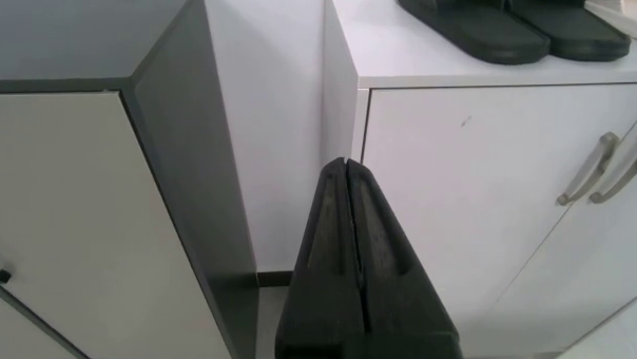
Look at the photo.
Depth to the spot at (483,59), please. 0.231m.
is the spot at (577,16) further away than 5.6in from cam Yes.
